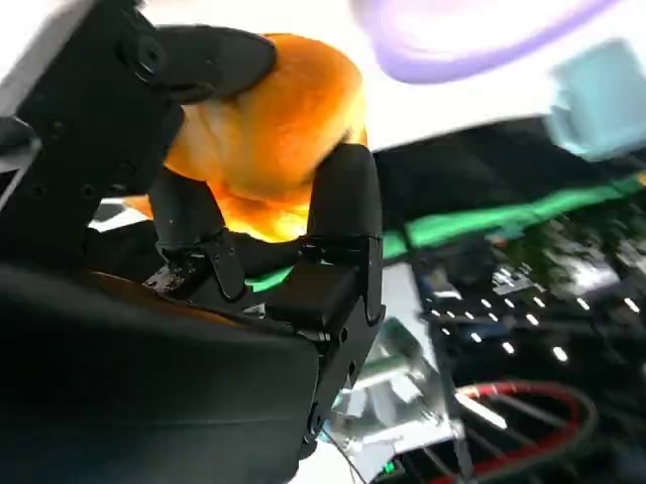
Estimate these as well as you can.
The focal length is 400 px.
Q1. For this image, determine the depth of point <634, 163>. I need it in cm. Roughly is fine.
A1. 90 cm

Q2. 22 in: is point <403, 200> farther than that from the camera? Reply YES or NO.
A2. YES

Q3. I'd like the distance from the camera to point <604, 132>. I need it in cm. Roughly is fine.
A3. 38 cm

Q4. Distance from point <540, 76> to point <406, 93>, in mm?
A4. 165 mm

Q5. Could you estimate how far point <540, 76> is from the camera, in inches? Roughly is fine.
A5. 16 in

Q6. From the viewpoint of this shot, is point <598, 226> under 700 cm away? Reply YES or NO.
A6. YES

